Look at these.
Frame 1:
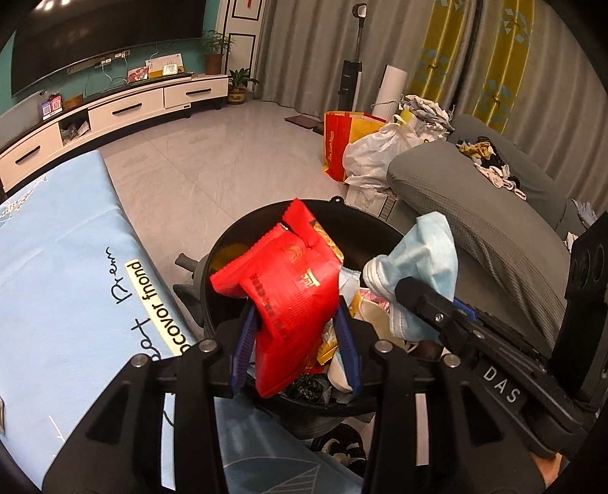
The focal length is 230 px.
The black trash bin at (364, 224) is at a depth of 268 mm.
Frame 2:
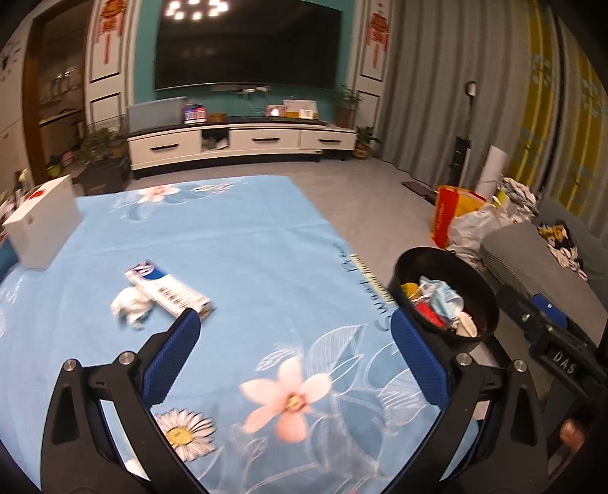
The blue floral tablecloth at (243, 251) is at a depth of 360 mm.
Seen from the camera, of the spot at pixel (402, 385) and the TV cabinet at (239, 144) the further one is the TV cabinet at (239, 144).
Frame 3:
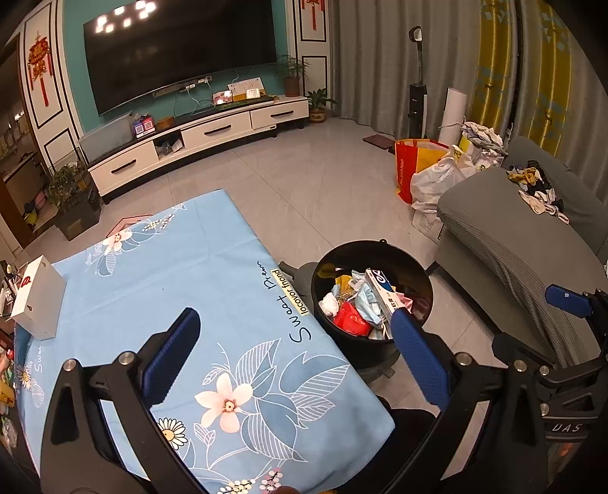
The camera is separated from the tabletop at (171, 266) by 448 mm.
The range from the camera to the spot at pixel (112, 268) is 448 mm.
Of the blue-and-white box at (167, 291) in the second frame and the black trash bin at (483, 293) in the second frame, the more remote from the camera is the black trash bin.
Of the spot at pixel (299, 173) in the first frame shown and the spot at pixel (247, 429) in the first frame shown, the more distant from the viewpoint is the spot at pixel (299, 173) in the first frame shown.
